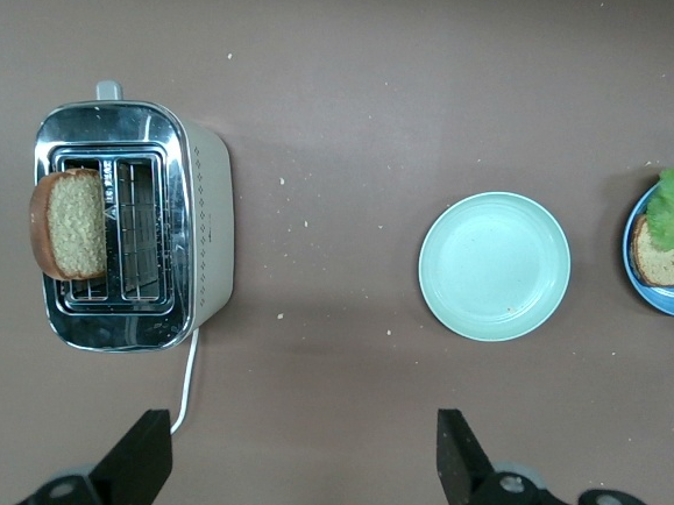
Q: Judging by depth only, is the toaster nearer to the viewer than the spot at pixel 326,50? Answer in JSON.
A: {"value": true}
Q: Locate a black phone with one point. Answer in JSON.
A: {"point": null}
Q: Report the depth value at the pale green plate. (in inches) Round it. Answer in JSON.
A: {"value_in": 24}
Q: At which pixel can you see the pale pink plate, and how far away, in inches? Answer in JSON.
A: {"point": null, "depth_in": null}
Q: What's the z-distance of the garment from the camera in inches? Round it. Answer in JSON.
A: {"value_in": null}
